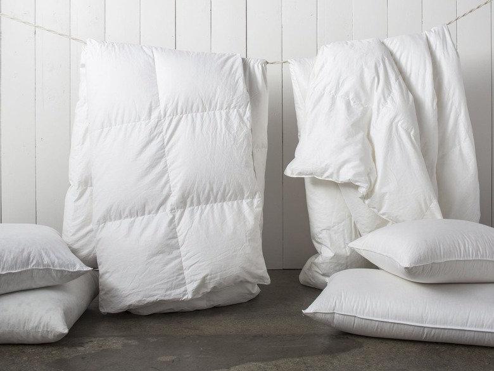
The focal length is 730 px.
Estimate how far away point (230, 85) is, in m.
3.066
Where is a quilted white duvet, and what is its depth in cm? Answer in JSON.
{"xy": [168, 177], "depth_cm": 291.2}
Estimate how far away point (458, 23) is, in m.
3.686
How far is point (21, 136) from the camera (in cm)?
347.7
